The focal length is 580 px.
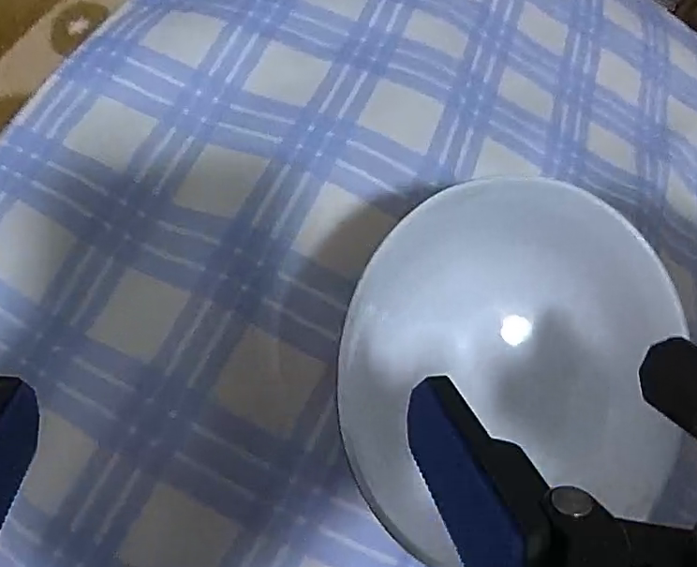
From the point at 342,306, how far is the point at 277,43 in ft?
0.393

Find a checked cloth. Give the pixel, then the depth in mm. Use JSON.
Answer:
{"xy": [327, 91], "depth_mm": 224}

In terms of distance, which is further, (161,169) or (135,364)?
(161,169)

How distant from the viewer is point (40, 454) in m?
0.159

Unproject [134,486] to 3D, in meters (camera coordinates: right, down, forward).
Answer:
(-0.062, 0.064, 0.161)

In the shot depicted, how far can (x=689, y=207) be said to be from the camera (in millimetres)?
259

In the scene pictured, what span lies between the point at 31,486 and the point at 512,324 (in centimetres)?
16.7

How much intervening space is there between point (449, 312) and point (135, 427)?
0.107 meters

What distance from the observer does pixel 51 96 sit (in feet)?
0.675

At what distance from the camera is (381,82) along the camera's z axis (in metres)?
0.230

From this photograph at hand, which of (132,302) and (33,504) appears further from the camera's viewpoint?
(132,302)

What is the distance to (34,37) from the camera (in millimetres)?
229

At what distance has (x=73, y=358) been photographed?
0.172 m

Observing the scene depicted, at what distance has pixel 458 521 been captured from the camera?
0.307 ft

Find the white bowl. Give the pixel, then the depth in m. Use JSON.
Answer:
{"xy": [510, 372], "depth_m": 0.198}

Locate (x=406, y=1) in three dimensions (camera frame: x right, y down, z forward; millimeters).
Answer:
(32, -132, 254)

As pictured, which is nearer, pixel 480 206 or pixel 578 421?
pixel 480 206

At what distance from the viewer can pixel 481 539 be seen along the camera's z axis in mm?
85

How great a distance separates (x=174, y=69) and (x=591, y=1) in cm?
24.8
